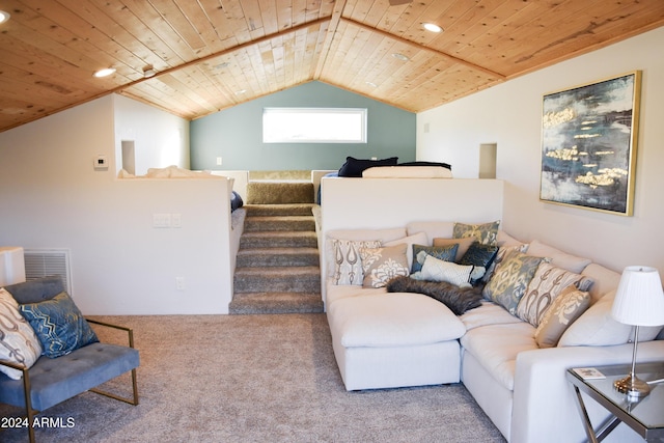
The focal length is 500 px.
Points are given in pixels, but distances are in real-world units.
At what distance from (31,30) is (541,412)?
318 centimetres

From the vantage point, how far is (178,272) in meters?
4.65

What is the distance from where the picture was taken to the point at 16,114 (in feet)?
13.2

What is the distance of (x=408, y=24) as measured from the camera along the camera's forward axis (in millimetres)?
4047

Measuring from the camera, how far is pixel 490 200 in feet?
15.4

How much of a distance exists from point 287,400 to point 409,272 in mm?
1552

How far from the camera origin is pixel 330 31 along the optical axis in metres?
5.00

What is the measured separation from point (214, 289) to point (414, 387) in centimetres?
228

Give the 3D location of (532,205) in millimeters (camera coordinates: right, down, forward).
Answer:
(1689, -131, 4180)

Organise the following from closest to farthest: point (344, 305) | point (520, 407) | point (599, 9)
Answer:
point (520, 407), point (599, 9), point (344, 305)

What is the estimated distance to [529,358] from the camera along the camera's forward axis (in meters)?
2.34

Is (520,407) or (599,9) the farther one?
(599,9)

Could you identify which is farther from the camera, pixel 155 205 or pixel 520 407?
pixel 155 205

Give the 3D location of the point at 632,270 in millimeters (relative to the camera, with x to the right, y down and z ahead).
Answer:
(1239, 201, 2049)

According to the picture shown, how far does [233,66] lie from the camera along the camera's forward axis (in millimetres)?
5141

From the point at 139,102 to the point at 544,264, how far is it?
415 cm

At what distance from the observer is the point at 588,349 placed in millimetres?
2404

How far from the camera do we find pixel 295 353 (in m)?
3.71

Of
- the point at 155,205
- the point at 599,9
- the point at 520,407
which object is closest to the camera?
the point at 520,407

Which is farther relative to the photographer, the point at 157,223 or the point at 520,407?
the point at 157,223

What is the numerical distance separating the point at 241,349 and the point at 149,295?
1.35 meters

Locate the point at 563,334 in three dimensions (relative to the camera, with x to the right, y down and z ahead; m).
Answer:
(1.19, 0.58, 2.54)

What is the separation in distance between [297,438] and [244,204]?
14.3 feet
